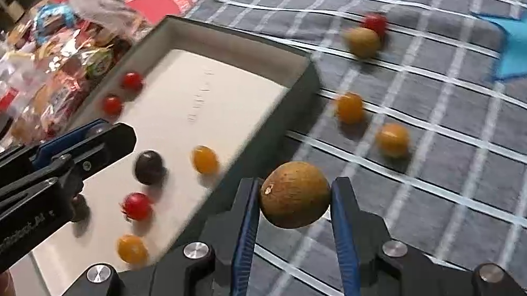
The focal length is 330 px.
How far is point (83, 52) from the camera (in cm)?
61.4
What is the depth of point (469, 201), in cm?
17.5
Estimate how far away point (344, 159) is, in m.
0.220
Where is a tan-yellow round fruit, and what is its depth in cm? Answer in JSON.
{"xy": [296, 190], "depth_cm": 10.8}
